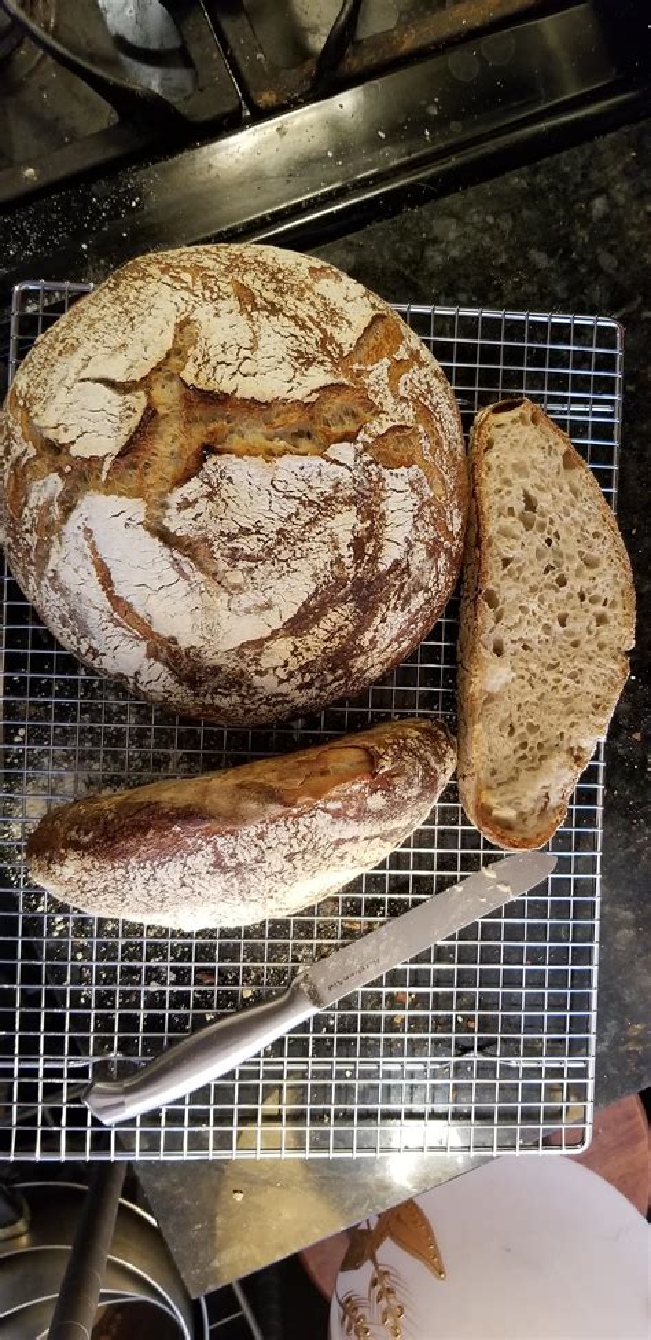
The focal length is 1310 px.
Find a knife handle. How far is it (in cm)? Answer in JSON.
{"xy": [199, 1058], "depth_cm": 64.2}
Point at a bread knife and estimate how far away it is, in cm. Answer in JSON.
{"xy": [315, 992], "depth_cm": 65.7}
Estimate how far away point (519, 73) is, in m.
0.71
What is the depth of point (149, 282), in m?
0.55
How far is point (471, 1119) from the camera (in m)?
0.72
